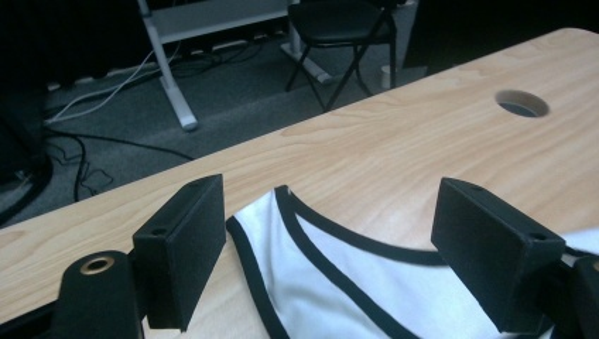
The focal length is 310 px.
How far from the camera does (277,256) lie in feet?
0.596

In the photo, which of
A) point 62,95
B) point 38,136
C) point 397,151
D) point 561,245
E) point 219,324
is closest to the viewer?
point 561,245

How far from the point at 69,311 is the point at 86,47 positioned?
1.891 metres

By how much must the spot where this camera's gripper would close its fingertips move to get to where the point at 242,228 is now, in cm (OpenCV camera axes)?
(-4.6, 2.9, 8.1)

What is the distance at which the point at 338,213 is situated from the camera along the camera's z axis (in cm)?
21.6

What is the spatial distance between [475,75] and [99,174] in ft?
4.303

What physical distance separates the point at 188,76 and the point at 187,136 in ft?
1.688

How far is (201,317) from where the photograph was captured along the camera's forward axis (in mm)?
168

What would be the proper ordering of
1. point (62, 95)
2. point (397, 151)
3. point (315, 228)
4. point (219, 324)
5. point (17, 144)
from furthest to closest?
point (62, 95), point (17, 144), point (397, 151), point (315, 228), point (219, 324)

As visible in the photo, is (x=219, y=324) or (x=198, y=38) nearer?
(x=219, y=324)

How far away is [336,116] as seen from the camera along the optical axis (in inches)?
11.58

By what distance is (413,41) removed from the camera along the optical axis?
1.338 m

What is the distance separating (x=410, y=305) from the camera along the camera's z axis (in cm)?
16.9

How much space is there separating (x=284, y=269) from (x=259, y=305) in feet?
0.079

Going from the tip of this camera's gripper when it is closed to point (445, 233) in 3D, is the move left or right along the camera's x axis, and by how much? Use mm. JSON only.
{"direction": "right", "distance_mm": 35}

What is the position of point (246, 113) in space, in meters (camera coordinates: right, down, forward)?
(-0.252, -0.268, 1.457)

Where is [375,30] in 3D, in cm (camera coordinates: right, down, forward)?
(26.3, -48.8, 106.7)

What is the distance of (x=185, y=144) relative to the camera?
1.313m

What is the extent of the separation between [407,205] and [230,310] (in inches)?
5.39

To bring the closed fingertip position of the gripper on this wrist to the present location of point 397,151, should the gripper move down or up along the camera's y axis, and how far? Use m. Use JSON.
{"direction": "up", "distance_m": 0.023}

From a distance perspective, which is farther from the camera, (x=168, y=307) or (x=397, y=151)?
(x=397, y=151)

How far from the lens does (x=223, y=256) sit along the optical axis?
0.634 feet

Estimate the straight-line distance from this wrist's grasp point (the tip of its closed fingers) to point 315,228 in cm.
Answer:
9.7

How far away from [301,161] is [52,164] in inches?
55.62

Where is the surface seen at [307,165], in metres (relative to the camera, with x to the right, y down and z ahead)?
(0.006, -0.003, 0.248)

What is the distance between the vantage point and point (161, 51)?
4.713ft
